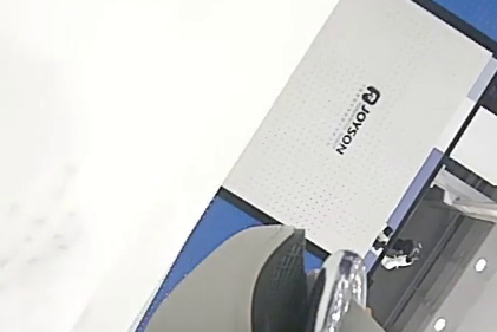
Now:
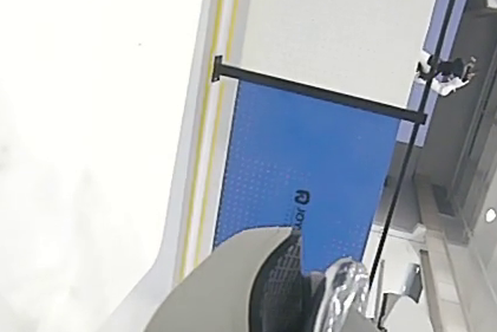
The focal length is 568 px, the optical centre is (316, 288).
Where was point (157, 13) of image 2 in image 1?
[216, 146]
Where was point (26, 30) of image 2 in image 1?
[135, 141]
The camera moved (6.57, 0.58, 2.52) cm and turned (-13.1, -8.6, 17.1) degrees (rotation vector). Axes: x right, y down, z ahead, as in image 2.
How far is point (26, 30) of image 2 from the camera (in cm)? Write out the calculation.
Same point in image 1: (135, 141)
Lens distortion: too large to triangulate
Depth by eye ≈ 29.9 cm
